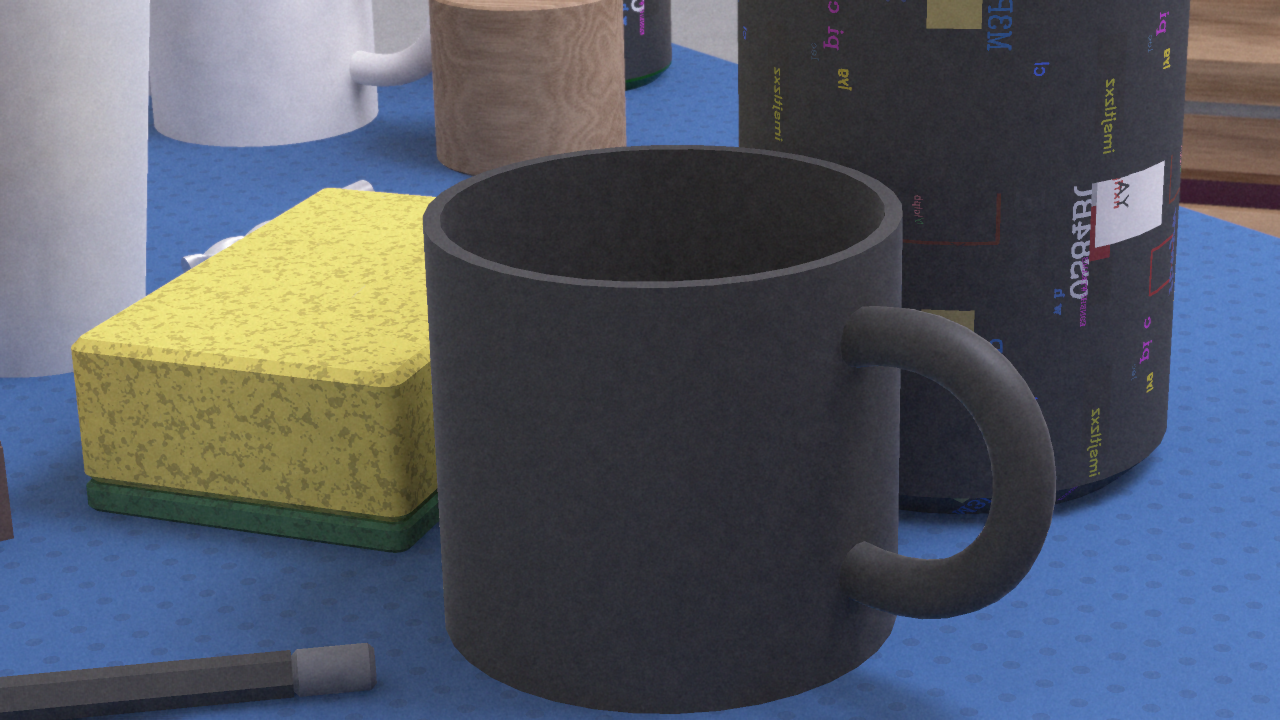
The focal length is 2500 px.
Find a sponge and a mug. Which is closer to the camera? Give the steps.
Sponge: pixel (275, 383), depth ≈ 47.4 cm
Mug: pixel (695, 427), depth ≈ 39.9 cm
Comparison: 39.9 < 47.4
Answer: mug
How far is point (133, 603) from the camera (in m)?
0.461
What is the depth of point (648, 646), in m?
0.413
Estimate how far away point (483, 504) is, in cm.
41.9
